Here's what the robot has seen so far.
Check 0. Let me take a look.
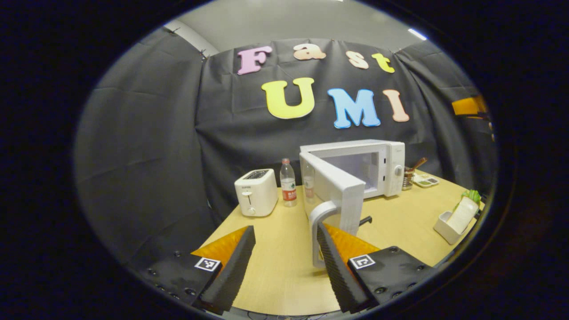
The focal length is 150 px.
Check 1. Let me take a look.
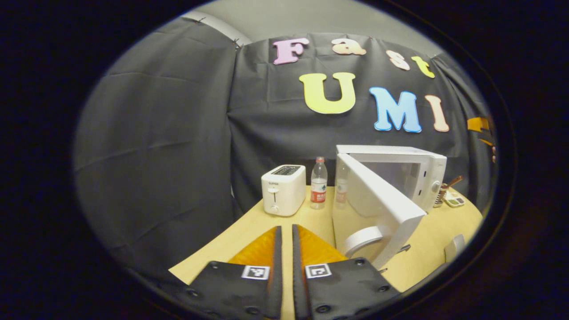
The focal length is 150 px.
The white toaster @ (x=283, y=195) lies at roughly 479 mm from the camera.
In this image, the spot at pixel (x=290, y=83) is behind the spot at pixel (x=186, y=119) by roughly 179 mm.
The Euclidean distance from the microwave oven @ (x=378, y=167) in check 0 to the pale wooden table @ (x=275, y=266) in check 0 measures 538 mm.
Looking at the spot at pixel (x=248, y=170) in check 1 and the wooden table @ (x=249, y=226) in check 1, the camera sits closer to the wooden table @ (x=249, y=226) in check 1.
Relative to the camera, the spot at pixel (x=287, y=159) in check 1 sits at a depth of 838 mm.
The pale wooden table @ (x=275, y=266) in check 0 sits 268 mm from the camera.
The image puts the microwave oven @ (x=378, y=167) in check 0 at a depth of 488 mm.
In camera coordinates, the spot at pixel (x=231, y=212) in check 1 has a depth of 879 mm.
